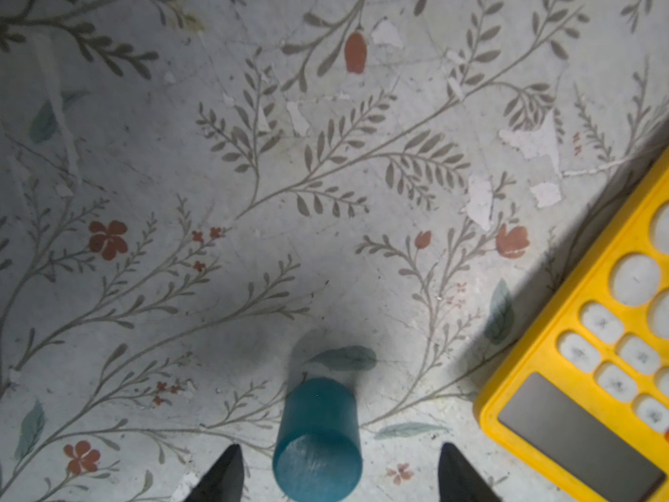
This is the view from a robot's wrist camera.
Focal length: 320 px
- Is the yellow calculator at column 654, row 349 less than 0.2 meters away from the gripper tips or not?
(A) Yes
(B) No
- (A) Yes
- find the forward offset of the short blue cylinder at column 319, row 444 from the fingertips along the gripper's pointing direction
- 0.6 centimeters
